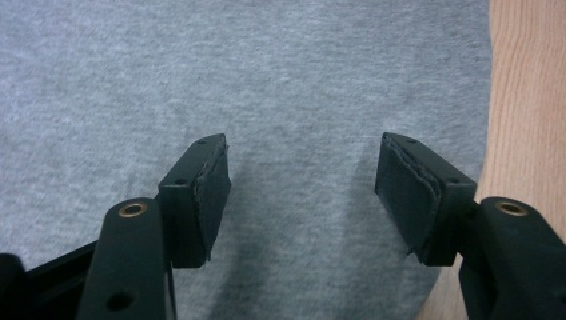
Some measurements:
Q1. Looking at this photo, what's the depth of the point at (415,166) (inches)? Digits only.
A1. 3.1

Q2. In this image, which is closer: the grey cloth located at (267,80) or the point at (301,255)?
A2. point at (301,255)

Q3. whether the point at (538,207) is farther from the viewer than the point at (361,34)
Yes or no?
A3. No

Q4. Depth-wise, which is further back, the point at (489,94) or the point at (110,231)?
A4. point at (489,94)

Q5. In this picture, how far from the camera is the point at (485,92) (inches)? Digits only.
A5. 4.9

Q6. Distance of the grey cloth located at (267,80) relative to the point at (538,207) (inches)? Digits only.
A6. 4.6

